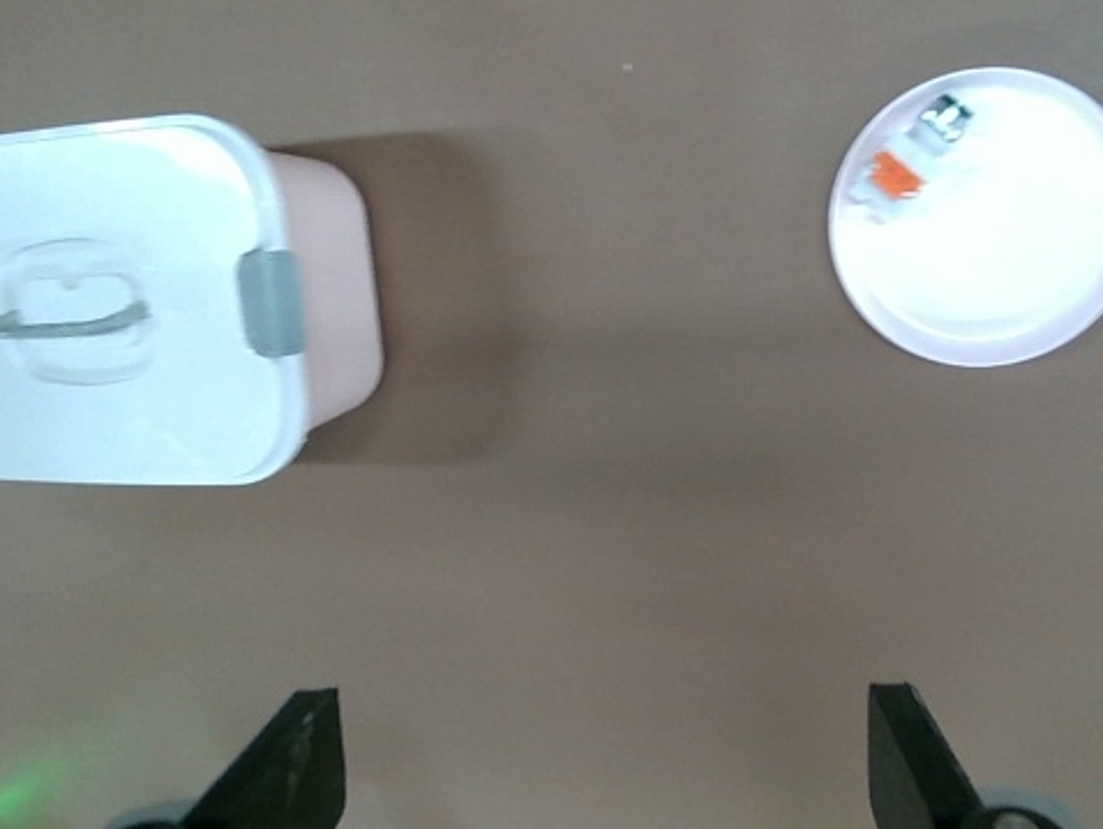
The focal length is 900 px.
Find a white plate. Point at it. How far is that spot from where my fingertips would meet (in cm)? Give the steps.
Where the fingertips would meet: pixel (606, 703), depth ≈ 16.4 cm
White plate: pixel (1016, 245), depth ≈ 56.4 cm
Ahead = object depth − fingertip depth = 56.4 − 16.4 = 40.0 cm
Right of the fingertips ≈ 23.3 cm
Down from the fingertips ≈ -14.3 cm
Distance = √(ahead² + right² + down²) = √(40.0² + 23.3² + (-14.3)²) = 48.4 cm
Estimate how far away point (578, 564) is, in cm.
69.7
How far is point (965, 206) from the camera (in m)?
0.569
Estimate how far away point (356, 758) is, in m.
0.796
